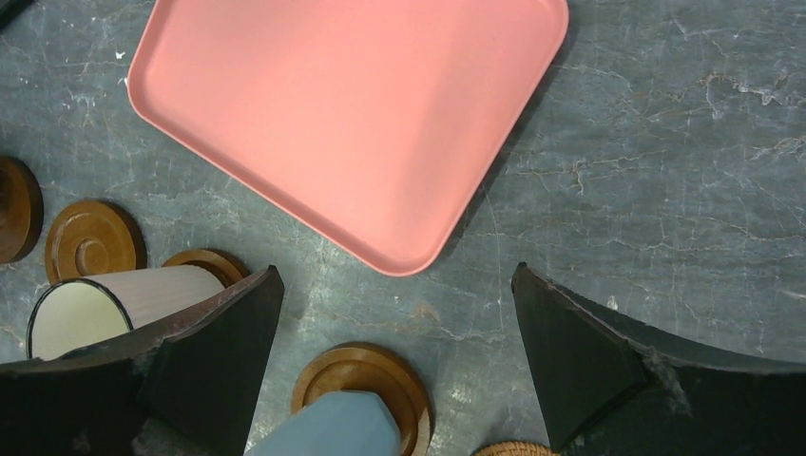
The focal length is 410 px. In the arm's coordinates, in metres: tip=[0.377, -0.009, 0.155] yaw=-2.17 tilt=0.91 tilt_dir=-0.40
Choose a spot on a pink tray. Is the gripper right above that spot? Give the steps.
Pink tray: pixel (348, 100)
Going straight down, the gripper lands at: (450, 252)
Error right in the image ≈ -0.076 m
Error up in the image ≈ 0.113 m
Image right, in the arm's axes = (cos(yaw), sin(yaw)) = (cos(-2.17), sin(-2.17)) = (-0.564, -0.826)
Image up, in the arm's axes = (-sin(yaw), cos(yaw)) = (0.826, -0.564)
Move = error right × image right + error up × image up = -0.076 × (-0.564, -0.826) + 0.113 × (0.826, -0.564) = (0.136, -0.001) m
New position = tip + move = (0.377, -0.009) + (0.136, -0.001) = (0.513, -0.010) m
Length of the move = √(0.136² + (-0.001)²) = 0.136 m
Lined up (within 0.02 m)? 0.136 ≥ 0.02, so no
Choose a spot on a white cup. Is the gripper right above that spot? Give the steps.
White cup: pixel (93, 308)
Going straight down, the gripper lands at: (450, 252)
Error right in the image ≈ -0.206 m
Error up in the image ≈ -0.032 m
Image right, in the arm's axes = (cos(yaw), sin(yaw)) = (cos(-2.17), sin(-2.17)) = (-0.564, -0.826)
Image up, in the arm's axes = (-sin(yaw), cos(yaw)) = (0.826, -0.564)
Move = error right × image right + error up × image up = -0.206 × (-0.564, -0.826) + (-0.032) × (0.826, -0.564) = (0.090, 0.188) m
New position = tip + move = (0.377, -0.009) + (0.090, 0.188) = (0.467, 0.179) m
Length of the move = √(0.090² + 0.188²) = 0.208 m
Lined up (within 0.02 m)? 0.208 ≥ 0.02, so no
